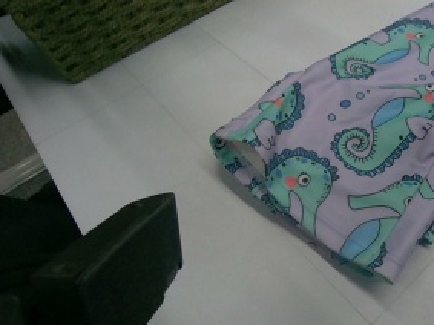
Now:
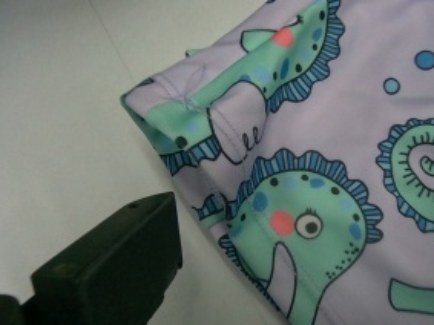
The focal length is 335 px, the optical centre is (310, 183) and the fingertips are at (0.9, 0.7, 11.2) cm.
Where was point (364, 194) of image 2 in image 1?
[327, 162]
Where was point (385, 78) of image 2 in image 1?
[328, 114]
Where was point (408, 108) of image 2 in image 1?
[342, 124]
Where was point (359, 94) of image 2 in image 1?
[317, 122]
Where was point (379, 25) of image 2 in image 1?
[320, 93]
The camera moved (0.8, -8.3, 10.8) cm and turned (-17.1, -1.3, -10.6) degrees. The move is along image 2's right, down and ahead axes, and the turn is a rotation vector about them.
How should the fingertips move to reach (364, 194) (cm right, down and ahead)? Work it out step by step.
In image 1: (327, 162)
Lens distortion: small
Corrected for the turn = (327, 162) rotated by (17.1, 1.3, 10.6) degrees = (350, 62)
Shift in y = 62 − 194 = -132 px
Pixels from centre = 62 − 183 = -121 px
Depth = (focal length × move down − pixels from centre × move ahead) / shift = (335 × (-8.3) − (-121) × 10.8) / (-132) = (-2780.5 − (-1306.8)) / (-132) = -1473.7 / (-132) = 11.2 cm
Right of the camera = (x − centre x) × depth / focal length = (364 − 310) × 11.2 / 335 = 1.8 cm
Down from the camera = (y − centre y) × depth / focal length = (194 − 183) × 11.2 / 335 = 0.4 cm
Offset = (right, down, depth) − fingertips = (1.8, 0.4, 11.2) − (0.9, 0.7, 11.2) = (0.9, -0.3, 0.0) cm
Between the fingers? yes
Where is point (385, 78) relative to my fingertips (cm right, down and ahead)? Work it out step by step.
In image 1: (328, 114)
Lens distortion: small
Corrected for the turn = (328, 114) rotated by (17.1, 1.3, 10.6) degrees = (362, 6)
Shift in y = 6 − 78 = -72 px
Pixels from centre = 6 − 183 = -177 px
Depth = (focal length × move down − pixels from centre × move ahead) / shift = (335 × (-8.3) − (-177) × 10.8) / (-72) = (-2780.5 − (-1911.6)) / (-72) = -868.9 / (-72) = 12.1 cm
Right of the camera = (x − centre x) × depth / focal length = (385 − 310) × 12.1 / 335 = 2.7 cm
Down from the camera = (y − centre y) × depth / focal length = (78 − 183) × 12.1 / 335 = -3.8 cm
Offset = (right, down, depth) − fingertips = (2.7, -3.8, 12.1) − (0.9, 0.7, 11.2) = (1.8, -4.5, 0.9) cm
Between the fingers? no
